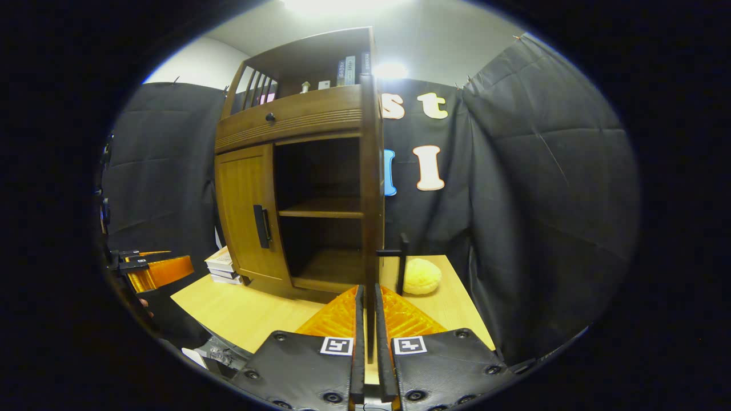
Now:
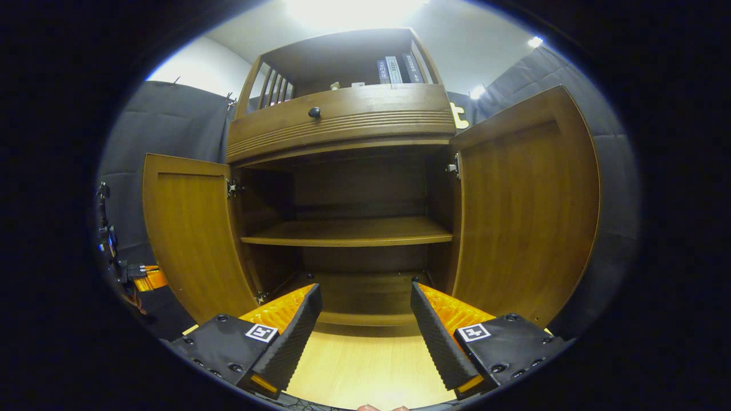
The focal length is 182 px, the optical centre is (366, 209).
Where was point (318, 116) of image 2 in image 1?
[273, 119]
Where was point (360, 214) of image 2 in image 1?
[322, 195]
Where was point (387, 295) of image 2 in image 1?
[336, 265]
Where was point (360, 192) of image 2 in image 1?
[323, 175]
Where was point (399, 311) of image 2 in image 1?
[340, 279]
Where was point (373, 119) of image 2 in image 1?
[310, 120]
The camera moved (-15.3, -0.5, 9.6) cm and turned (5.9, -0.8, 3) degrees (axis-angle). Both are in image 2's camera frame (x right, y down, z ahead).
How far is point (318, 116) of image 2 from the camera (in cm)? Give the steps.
Match in image 1: (273, 119)
Lens distortion: too large to triangulate
Depth by eye: about 30.8 cm
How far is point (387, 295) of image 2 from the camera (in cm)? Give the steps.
Match in image 1: (336, 265)
Lens distortion: too large to triangulate
Depth by eye: about 51.9 cm
